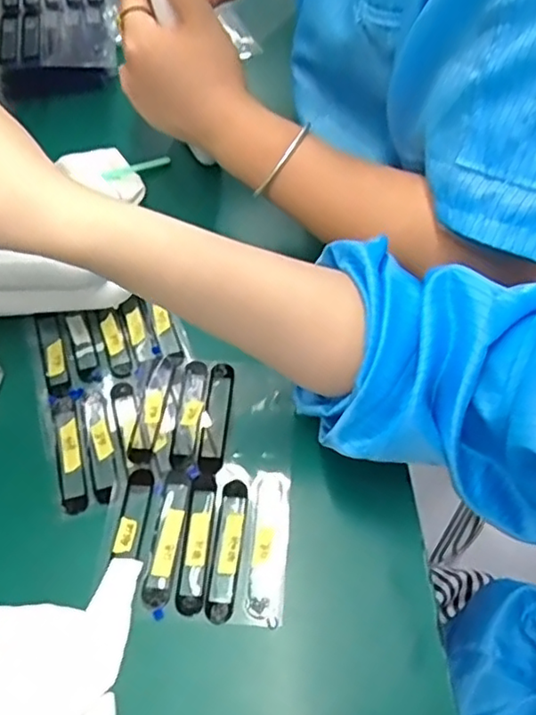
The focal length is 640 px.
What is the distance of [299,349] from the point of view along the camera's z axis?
1.111 ft

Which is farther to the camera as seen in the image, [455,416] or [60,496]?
[60,496]

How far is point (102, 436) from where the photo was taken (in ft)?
1.313

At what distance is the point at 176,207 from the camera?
54.0cm

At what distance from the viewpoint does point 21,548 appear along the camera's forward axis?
364mm

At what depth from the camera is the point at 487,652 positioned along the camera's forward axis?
1.305 feet

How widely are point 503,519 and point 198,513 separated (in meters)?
0.174

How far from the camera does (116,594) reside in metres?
0.343

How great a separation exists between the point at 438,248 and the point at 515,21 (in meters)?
0.126

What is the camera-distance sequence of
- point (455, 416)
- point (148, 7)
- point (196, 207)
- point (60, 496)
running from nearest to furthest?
1. point (455, 416)
2. point (60, 496)
3. point (148, 7)
4. point (196, 207)

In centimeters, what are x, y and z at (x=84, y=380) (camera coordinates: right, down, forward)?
(-12.2, 1.6, 42.6)

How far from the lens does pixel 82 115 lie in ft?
2.031

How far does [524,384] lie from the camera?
27.6cm

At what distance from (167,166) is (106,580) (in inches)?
13.69

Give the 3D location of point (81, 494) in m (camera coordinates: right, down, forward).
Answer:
(-0.110, 0.081, 0.379)

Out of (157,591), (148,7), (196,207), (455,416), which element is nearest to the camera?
(455,416)

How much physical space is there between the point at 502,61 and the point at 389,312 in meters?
0.132

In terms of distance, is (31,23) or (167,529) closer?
(167,529)

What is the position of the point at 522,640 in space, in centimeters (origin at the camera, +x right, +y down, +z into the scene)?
(16.9, 18.8, 41.1)

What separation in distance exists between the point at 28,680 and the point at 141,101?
0.371 meters

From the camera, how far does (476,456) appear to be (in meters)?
0.346

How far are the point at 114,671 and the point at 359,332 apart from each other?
0.699 feet
